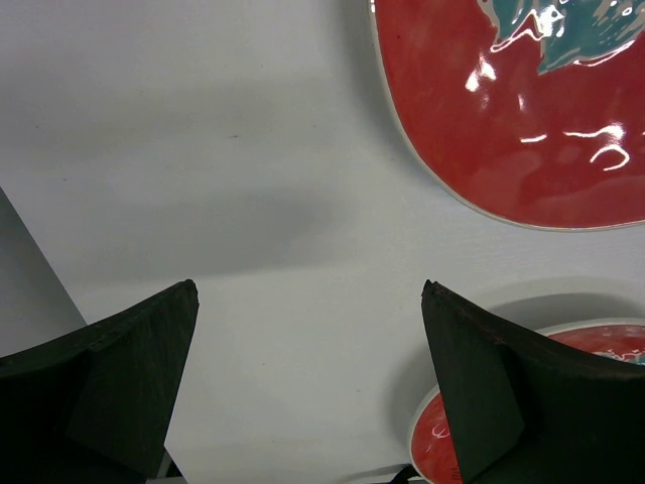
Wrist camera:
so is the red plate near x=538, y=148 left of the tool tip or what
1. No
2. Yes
1. No

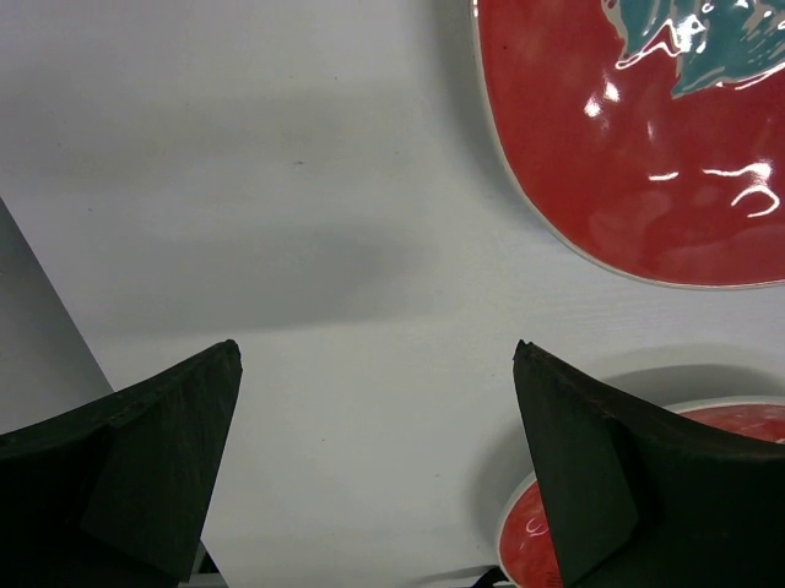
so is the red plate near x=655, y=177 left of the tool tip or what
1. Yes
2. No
2. No

